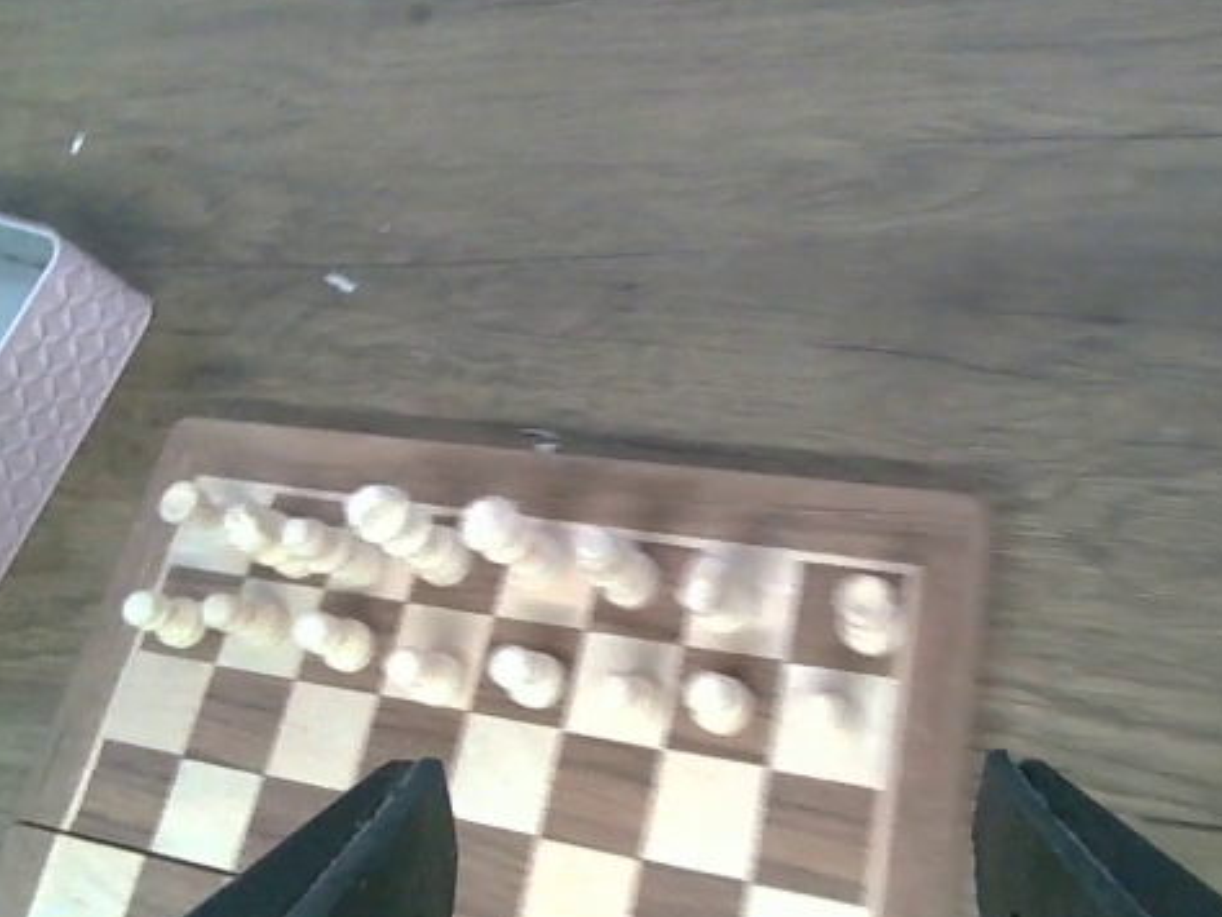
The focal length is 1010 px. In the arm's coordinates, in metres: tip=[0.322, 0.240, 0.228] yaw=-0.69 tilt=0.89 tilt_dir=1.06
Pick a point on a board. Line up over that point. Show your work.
Board: pixel (771, 874)
Where the gripper would land: (866, 889)
Gap right in the picture ≈ -0.025 m
Gap up in the picture ≈ 0.004 m
Picture right, in the arm's axes = (cos(yaw), sin(yaw)) = (cos(-0.69), sin(-0.69)) = (0.771, -0.637)
Picture up, in the arm's axes = (-sin(yaw), cos(yaw)) = (0.637, 0.771)
Move = gap right × picture right + gap up × picture up = -0.025 × (0.771, -0.637) + 0.004 × (0.637, 0.771) = (-0.017, 0.019) m
Goal = tip + move = (0.322, 0.240) + (-0.017, 0.019) = (0.305, 0.259) m
Length of the move = √((-0.017)² + 0.019²) = 0.025 m
Lined up to begin with (within 0.02 m)? 0.025 ≥ 0.02, so no
